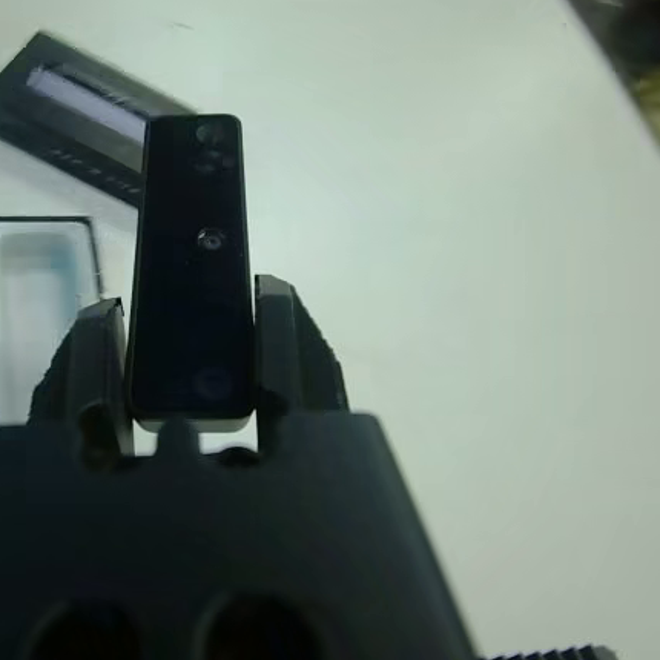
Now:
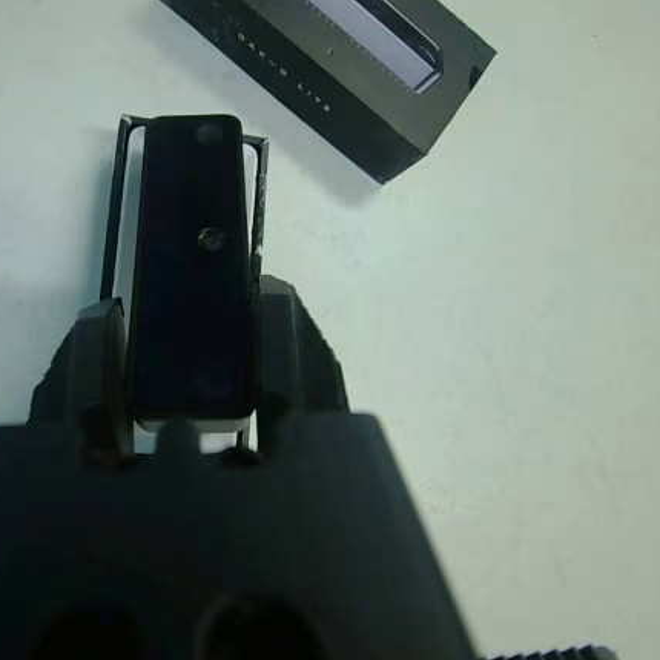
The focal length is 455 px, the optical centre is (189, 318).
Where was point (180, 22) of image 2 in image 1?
[11, 148]
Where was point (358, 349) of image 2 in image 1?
hidden
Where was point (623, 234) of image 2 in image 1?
[375, 238]
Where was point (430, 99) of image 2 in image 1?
hidden
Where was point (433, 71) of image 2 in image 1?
hidden
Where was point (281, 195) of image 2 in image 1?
[118, 257]
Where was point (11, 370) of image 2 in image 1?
out of view
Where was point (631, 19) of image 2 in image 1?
[342, 96]
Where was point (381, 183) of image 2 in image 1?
hidden
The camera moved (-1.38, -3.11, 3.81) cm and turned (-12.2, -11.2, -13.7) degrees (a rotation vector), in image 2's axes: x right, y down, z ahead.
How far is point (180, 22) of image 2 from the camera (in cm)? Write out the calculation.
Same point in image 1: (11, 148)
Lens distortion: small
With the camera's turn undone = (11, 148) rotated by (12.2, 11.2, 13.7) degrees = (152, 8)
Disparity in x = 152 - 180 = -28 px
Pixels from centre = 152 - 189 = -37 px
Depth = (focal length * move right - pixels from centre * move ahead) / disparity = (455 * (-1.38) - (-37) * 3.81) / (-28) = (-627.9 - (-140.97)) / (-28) = -486.93 / (-28) = 17.4 cm
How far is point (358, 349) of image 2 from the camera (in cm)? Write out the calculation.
Same point in image 1: hidden, so can't triangulate
Depth by eye: about 17.1 cm
